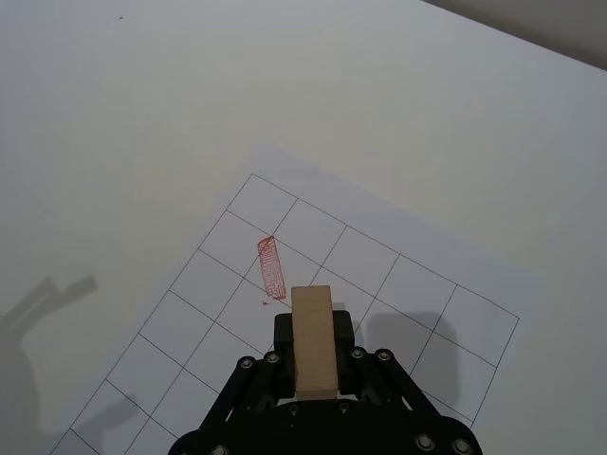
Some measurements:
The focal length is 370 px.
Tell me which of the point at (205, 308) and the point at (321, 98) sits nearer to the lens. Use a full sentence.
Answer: Of the point at (205, 308) and the point at (321, 98), the shallower in depth is the point at (205, 308).
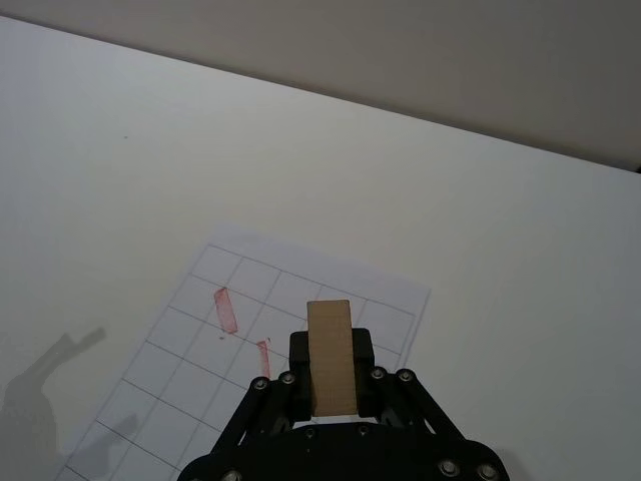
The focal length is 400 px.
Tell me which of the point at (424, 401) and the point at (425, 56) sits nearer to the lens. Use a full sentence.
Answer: Of the point at (424, 401) and the point at (425, 56), the shallower in depth is the point at (424, 401).
